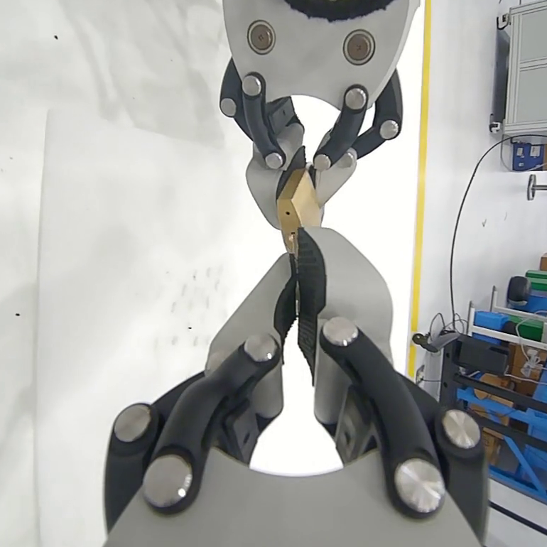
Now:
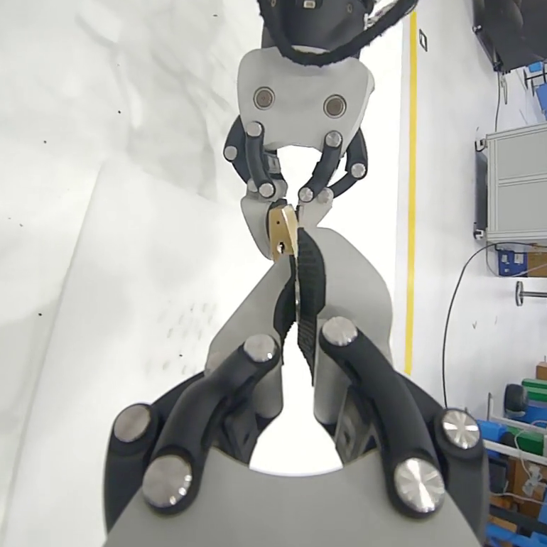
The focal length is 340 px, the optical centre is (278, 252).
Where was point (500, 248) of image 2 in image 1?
[516, 142]
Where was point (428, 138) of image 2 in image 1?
[445, 16]
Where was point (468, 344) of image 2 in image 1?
[476, 241]
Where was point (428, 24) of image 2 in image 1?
out of view
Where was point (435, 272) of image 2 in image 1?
[447, 171]
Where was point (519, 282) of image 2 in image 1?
[533, 175]
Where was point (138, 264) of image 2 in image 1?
[128, 237]
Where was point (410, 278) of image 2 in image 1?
[421, 180]
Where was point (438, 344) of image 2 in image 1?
[447, 244]
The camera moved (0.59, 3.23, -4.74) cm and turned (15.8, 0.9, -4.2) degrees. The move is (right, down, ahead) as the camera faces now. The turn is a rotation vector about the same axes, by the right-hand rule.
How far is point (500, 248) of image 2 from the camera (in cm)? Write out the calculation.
Match in image 1: (516, 142)
Lens distortion: too large to triangulate
Depth ≈ 331.6 cm
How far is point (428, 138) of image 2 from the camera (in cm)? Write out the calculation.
Match in image 1: (445, 16)
Lens distortion: too large to triangulate
Depth ≈ 232.3 cm
